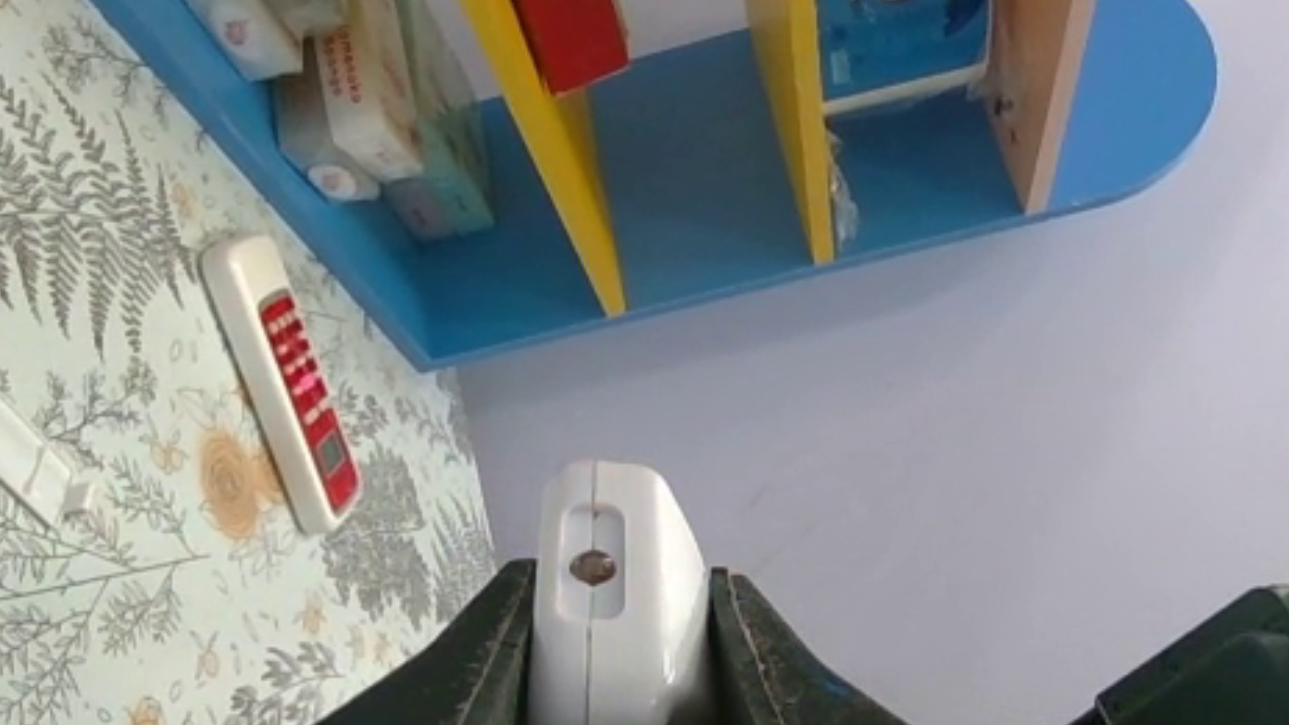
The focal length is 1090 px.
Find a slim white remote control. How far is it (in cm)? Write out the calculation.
Position in the image: (245, 270)
Edges: (231, 239), (336, 523)
Span in pixels = √((336 - 231)² + (523 - 239)²) = 303 px
True span ≈ 13.0 cm
Depth = focal length · true span / span in pixels = 1090 · 13.0 / 303 = 46.8 cm
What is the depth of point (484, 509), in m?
0.850
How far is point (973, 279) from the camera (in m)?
0.814
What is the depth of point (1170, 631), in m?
0.780
